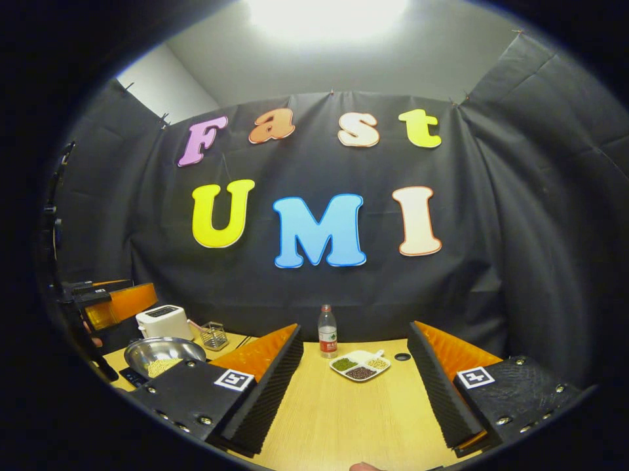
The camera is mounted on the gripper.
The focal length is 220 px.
The depth of the spot at (325, 370) is 51.6 cm.
The depth of the spot at (221, 280) is 80.9 cm.
The depth of the spot at (237, 264) is 81.3 cm.
The depth of the spot at (393, 244) is 72.5 cm.
The depth of the spot at (339, 195) is 79.4 cm.
The depth of the spot at (358, 396) is 36.8 cm.
The distance separating the spot at (237, 264) and the spot at (339, 195) is roughly 51.4 cm.
